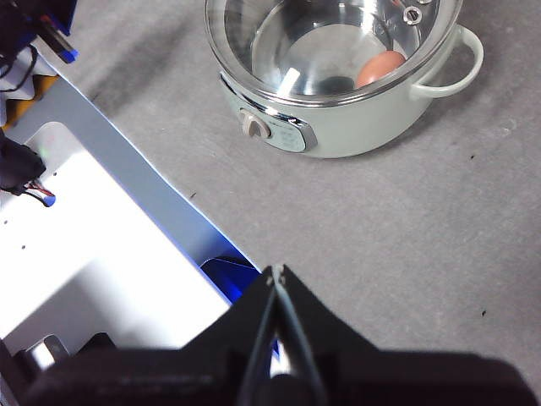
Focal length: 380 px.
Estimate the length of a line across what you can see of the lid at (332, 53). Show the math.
True size ≈ 19.0 cm
Edges: (214, 53), (434, 53)
Size in pixels = 434 - 214 = 220 px
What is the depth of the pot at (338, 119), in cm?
33.3
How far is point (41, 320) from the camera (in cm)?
45.1
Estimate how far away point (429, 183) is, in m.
0.422
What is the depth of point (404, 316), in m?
0.392
